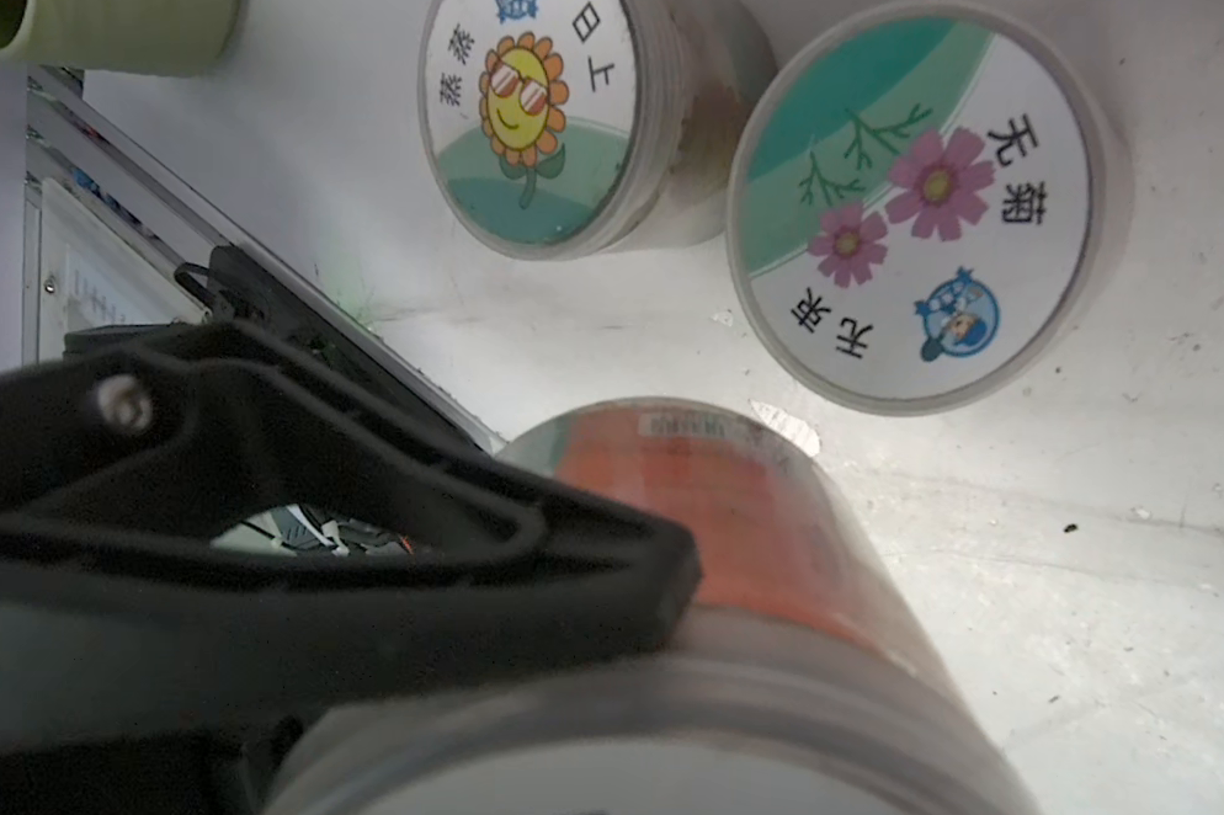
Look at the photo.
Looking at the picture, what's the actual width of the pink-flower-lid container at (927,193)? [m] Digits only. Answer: 0.081
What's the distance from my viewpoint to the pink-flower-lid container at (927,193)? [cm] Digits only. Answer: 17.9
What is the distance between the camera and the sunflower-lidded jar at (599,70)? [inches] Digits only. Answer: 8.5
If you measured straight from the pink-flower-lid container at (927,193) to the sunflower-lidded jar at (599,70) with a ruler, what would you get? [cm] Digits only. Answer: 9.1
